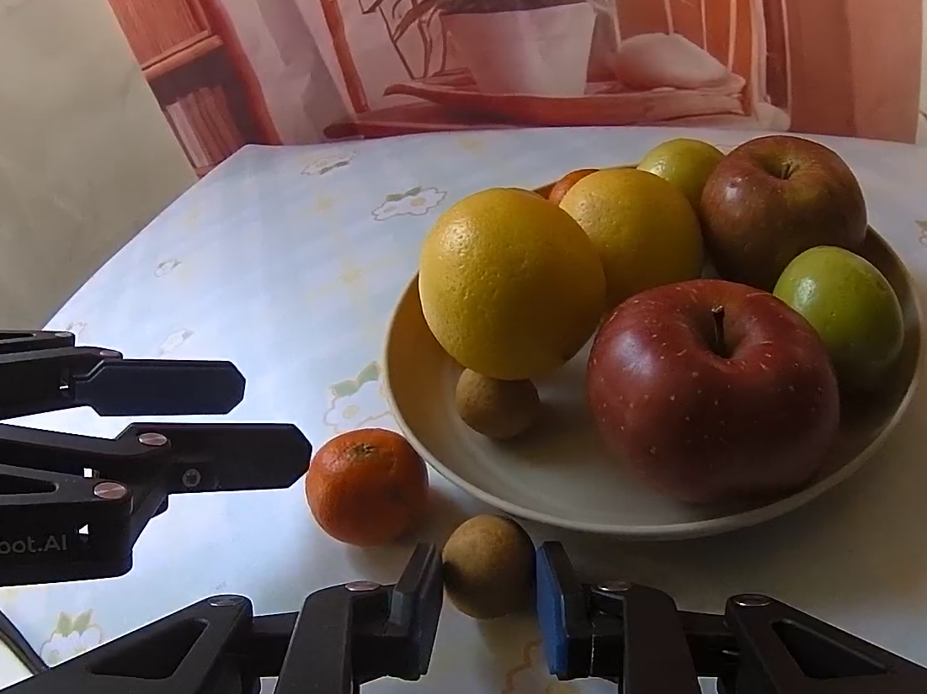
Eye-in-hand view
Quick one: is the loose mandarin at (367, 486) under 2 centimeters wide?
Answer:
No
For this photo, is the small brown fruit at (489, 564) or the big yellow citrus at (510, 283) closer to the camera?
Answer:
Closer: the small brown fruit
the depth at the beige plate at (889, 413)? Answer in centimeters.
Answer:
Approximately 15.6 centimeters.
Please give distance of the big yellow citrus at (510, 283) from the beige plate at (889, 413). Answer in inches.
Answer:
roughly 4.6 inches
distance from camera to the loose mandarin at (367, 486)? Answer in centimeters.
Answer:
Maybe 18.6 centimeters.
